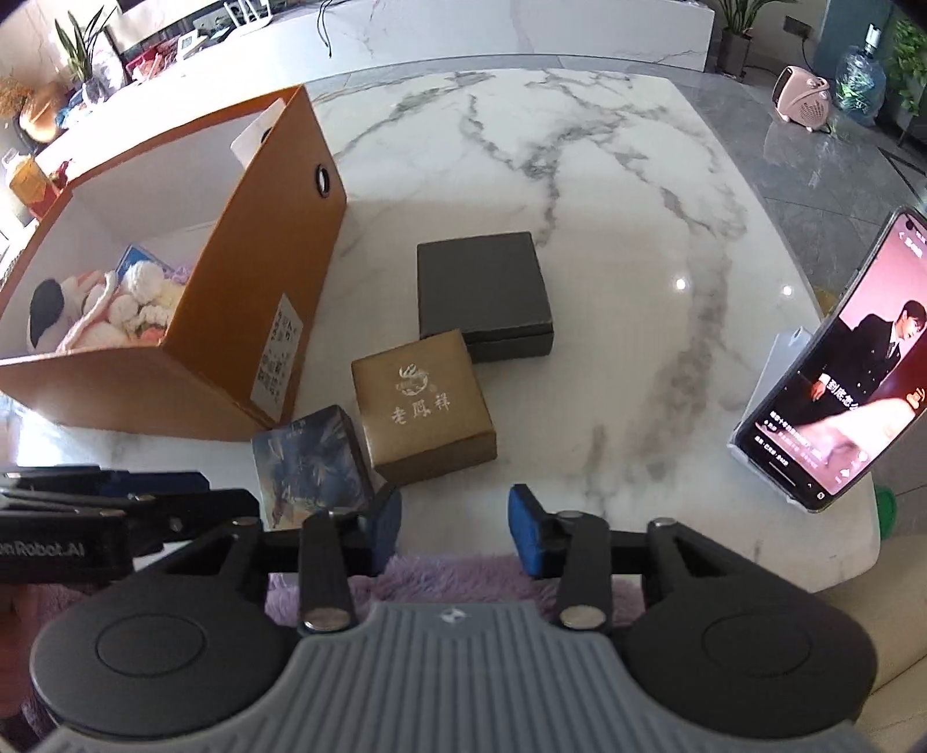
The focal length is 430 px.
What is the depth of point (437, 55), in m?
1.288
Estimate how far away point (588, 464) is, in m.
0.219
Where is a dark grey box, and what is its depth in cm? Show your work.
Position in the image: (481, 286)
Edges: (418, 305), (545, 292)
Size in pixels = sqrt((545 - 418)^2 + (305 - 292)^2) = 128 px
Actual size ≈ 7.1 cm
Distance from the camera = focal length * actual size / size in pixels = 430 * 7.1 / 128 = 23.9 cm
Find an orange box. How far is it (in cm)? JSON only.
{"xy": [259, 231], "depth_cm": 20.3}
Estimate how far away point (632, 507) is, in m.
0.206
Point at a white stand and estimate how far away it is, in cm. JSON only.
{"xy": [789, 343], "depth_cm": 22.1}
